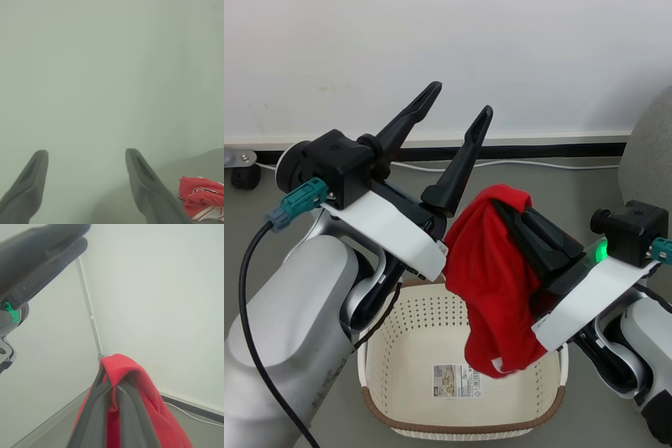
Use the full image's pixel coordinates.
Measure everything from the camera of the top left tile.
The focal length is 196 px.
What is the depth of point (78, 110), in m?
0.729
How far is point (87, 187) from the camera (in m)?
0.855
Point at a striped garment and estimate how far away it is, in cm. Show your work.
Location: (212, 202)
Opposite edges: (206, 218), (219, 182)
Apparent size = √((219 - 206)² + (218 - 182)²) = 38 px
Real size ≈ 10.3 cm
Depth = focal length × real size / apparent size = 196 × 10.3 / 38 = 53.1 cm
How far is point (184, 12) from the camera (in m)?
0.949
